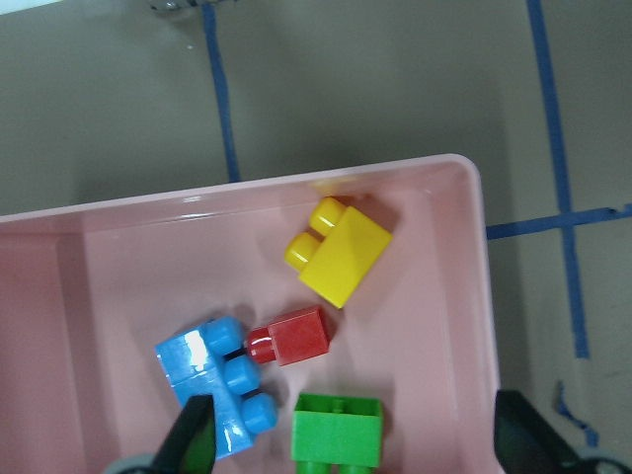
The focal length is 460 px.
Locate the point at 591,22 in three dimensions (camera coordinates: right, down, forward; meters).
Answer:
(0.197, -0.155, 0.329)

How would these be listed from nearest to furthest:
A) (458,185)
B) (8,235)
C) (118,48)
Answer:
(458,185) → (8,235) → (118,48)

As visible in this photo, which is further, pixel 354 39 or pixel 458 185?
pixel 354 39

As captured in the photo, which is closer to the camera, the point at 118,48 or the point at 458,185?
the point at 458,185

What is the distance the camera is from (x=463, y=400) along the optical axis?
32.4 cm

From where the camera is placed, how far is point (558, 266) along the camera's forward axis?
338mm

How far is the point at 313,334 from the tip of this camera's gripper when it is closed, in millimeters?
166

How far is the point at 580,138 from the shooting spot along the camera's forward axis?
33.4cm

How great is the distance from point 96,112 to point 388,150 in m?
0.232

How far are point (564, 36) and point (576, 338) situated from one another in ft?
0.727

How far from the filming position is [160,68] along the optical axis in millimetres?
358

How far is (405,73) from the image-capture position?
34.2cm

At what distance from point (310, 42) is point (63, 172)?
0.221 meters

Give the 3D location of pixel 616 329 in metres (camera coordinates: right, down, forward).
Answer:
(0.220, 0.068, 0.337)

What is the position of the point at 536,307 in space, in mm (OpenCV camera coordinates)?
(162, 52, 341)

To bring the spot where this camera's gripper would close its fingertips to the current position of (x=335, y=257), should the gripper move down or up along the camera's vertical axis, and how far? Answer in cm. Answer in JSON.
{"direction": "up", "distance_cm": 4.4}

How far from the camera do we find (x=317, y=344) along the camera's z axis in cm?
32.6

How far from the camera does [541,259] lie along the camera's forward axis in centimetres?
33.9

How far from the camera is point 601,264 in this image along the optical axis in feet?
1.102

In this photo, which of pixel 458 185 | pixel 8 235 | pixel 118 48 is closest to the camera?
pixel 458 185

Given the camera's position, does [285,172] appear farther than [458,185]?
Yes

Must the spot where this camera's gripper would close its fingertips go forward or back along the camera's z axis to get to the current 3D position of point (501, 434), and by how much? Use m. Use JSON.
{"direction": "back", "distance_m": 0.020}

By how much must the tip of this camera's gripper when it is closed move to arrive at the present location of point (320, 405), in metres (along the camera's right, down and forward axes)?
(-0.010, 0.069, 0.186)

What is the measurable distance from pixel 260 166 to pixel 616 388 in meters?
0.315

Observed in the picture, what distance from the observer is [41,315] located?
35.3 cm

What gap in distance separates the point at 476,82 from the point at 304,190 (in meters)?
0.159

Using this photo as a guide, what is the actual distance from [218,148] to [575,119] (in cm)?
26.6
